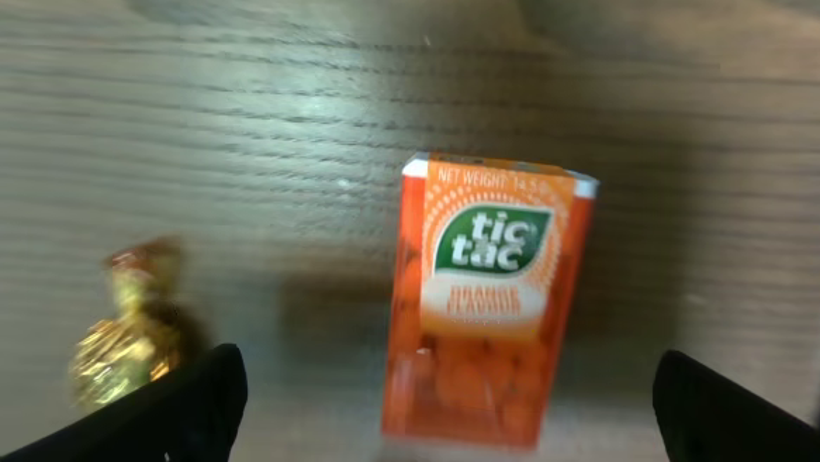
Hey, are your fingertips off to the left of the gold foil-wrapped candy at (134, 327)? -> Nope
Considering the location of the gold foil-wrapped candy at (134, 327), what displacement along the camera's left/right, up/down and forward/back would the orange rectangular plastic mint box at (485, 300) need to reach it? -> Left: 0.078 metres; down: 0.008 metres; forward: 0.007 metres
